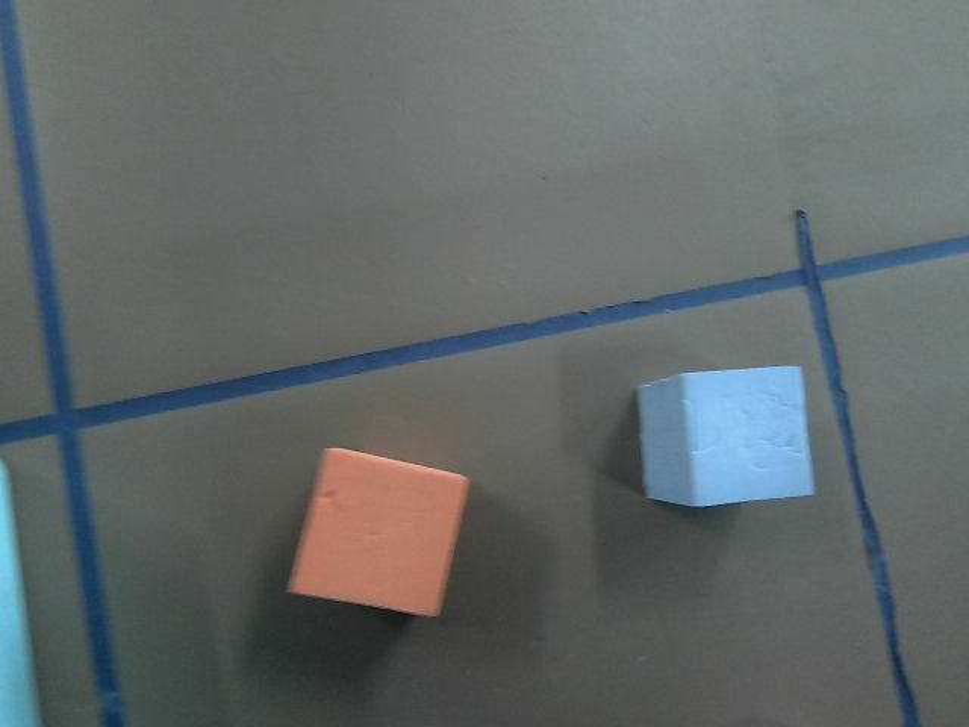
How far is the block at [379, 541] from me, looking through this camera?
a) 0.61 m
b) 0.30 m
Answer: b
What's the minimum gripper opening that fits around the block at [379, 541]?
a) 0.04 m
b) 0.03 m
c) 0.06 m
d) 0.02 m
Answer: c
